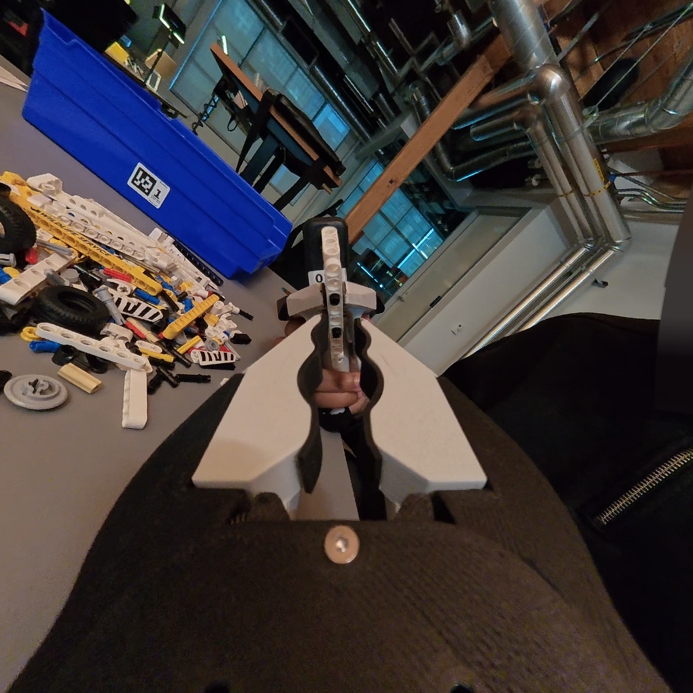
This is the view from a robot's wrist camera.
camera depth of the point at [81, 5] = 1.4 m
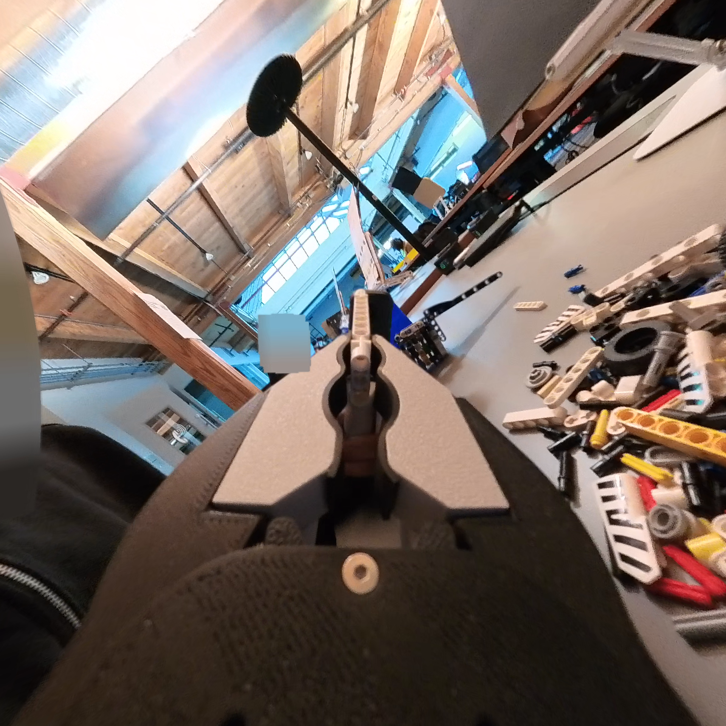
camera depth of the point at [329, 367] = 0.1 m
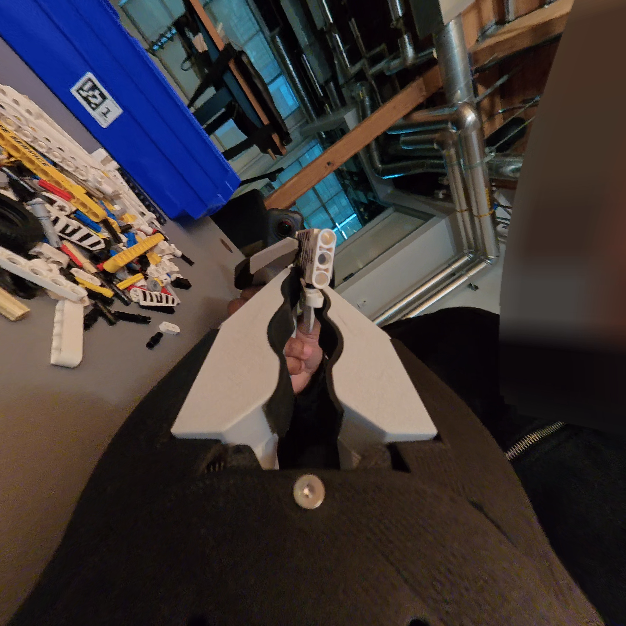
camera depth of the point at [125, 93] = 0.3 m
